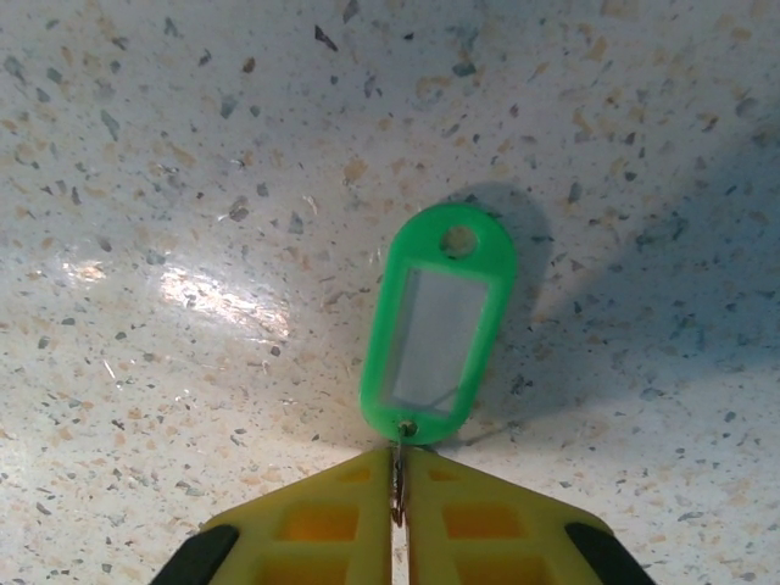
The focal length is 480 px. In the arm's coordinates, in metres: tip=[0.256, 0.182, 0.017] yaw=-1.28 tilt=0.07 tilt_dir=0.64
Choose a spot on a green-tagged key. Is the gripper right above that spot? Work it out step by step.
Green-tagged key: at (451, 268)
Going straight down, the gripper lands at: (399, 449)
Offset right in the picture ≈ 0.009 m
Offset up in the picture ≈ 0.040 m
Picture right, in the arm's axes = (cos(yaw), sin(yaw)) = (cos(-1.28), sin(-1.28)) = (0.287, -0.958)
Picture up, in the arm's axes = (-sin(yaw), cos(yaw)) = (0.958, 0.287)
Move = offset right * picture right + offset up * picture up = 0.009 * (0.287, -0.958) + 0.040 * (0.958, 0.287) = (0.041, 0.003) m
Goal = tip + move = (0.256, 0.182) + (0.041, 0.003) = (0.297, 0.185) m
Distance to move = sqrt(0.041^2 + 0.003^2) = 0.041 m
Lined up (within 0.02 m)? 0.041 >= 0.02, so no
